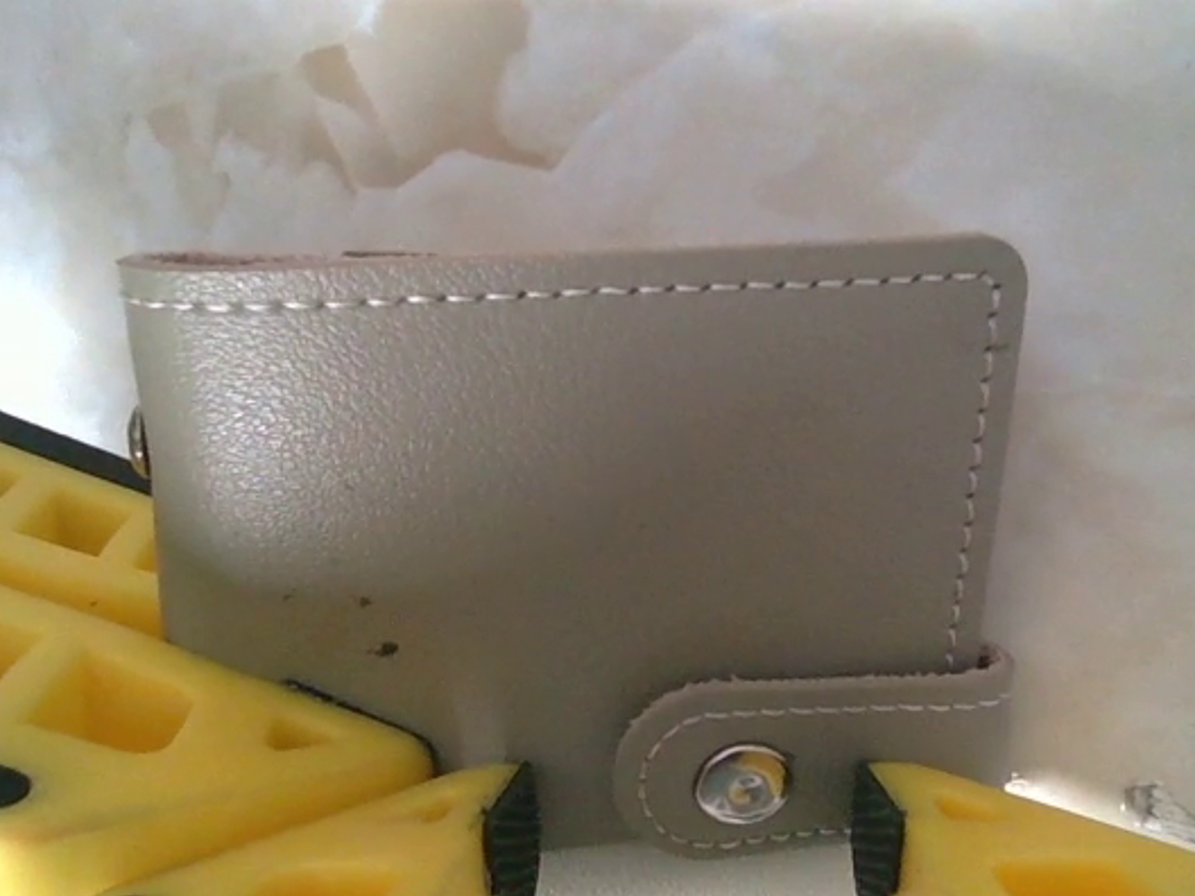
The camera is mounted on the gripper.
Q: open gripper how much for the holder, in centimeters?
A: About 7.6 cm.
